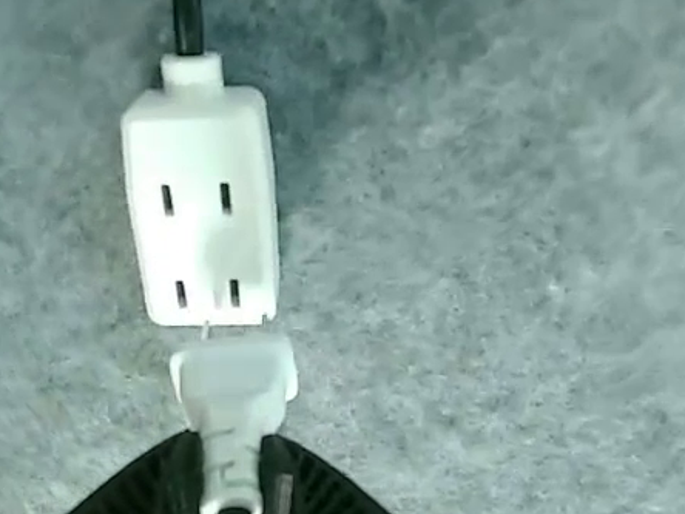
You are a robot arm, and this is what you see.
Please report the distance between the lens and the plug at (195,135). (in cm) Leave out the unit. 13.6
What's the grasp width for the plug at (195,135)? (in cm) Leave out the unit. 3.0
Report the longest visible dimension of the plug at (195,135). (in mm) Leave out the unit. 55
